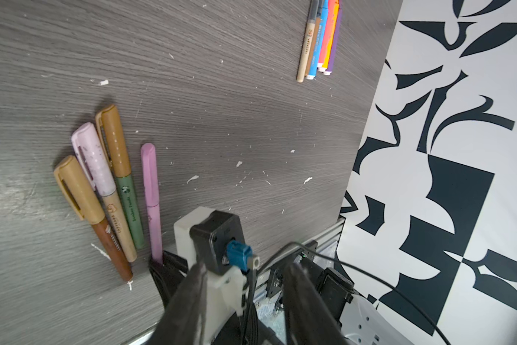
Question: From this vantage point, how far off is the brown cap at pixel <72, 181>?
Answer: About 184 millimetres.

Question: How big is the sideways gap from the hand to the brown cap at pixel <72, 181>, and which way?
Answer: Left by 125 millimetres.

